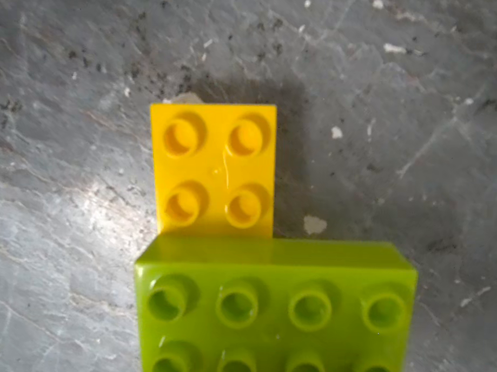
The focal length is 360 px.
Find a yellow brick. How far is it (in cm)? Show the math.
Pixel: (213, 142)
Edges: (154, 168), (274, 171)
Size in pixels = sqrt((274 - 154)**2 + (171 - 168)**2) = 120 px
Real size ~ 3.1 cm
Depth = focal length * real size / size in pixels = 360 * 3.1 / 120 = 9.3 cm
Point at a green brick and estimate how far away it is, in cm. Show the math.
Pixel: (260, 313)
Edges: (138, 311), (409, 321)
Size in pixels = sqrt((409 - 138)**2 + (321 - 311)**2) = 271 px
Real size ~ 6.2 cm
Depth = focal length * real size / size in pixels = 360 * 6.2 / 271 = 8.2 cm
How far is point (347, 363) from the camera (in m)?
0.088
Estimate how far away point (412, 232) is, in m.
0.117
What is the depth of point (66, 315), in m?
0.130
